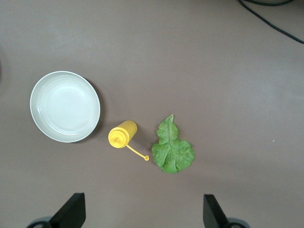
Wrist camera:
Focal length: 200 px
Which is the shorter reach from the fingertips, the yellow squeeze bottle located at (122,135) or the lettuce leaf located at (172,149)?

yellow squeeze bottle

